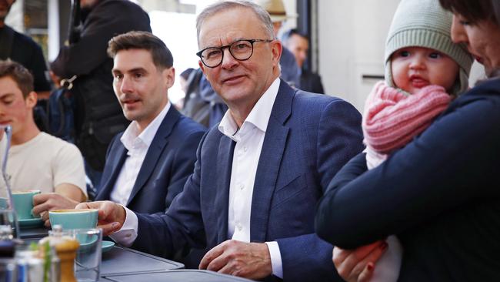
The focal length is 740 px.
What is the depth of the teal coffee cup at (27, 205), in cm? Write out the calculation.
Endpoints: (25, 191), (25, 219)
Real span ~ 9.1 cm
Apparent span = 219 - 191 = 28 px
Depth = focal length * real span / apparent span = 740 * 9.1 / 28 = 240.5 cm
